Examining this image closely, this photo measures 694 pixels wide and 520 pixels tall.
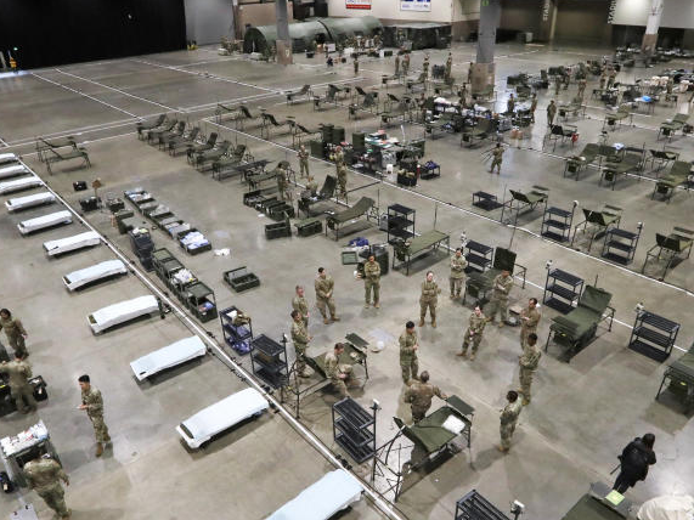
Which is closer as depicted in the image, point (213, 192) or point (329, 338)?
point (329, 338)

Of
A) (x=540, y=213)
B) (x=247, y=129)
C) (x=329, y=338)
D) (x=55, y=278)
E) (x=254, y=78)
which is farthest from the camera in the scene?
(x=254, y=78)

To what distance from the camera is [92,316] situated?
1474 centimetres

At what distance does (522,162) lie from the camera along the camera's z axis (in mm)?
25996

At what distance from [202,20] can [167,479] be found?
205 ft

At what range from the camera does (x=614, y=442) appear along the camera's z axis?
11.1 meters

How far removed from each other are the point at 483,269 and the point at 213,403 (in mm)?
8350

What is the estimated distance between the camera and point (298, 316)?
41.3 feet

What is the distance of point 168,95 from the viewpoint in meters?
40.4

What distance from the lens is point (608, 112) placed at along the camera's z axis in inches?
1305

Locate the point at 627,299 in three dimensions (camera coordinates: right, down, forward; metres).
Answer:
(7.71, 1.11, 15.58)

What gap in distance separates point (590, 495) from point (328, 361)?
17.9ft

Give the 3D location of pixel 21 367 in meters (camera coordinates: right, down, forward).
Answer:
(-6.77, 2.25, 11.61)

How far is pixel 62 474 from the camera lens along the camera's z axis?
9.65 meters

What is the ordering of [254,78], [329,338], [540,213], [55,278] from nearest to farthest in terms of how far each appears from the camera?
[329,338], [55,278], [540,213], [254,78]

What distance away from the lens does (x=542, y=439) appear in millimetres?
11170

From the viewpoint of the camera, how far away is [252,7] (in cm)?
6370

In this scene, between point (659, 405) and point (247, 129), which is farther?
point (247, 129)

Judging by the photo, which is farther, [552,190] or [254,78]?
[254,78]

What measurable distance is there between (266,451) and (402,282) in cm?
716

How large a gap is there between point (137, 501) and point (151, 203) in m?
13.6

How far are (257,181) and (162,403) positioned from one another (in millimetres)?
12528

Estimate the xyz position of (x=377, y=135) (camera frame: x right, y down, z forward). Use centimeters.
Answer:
(143, -582, 2720)
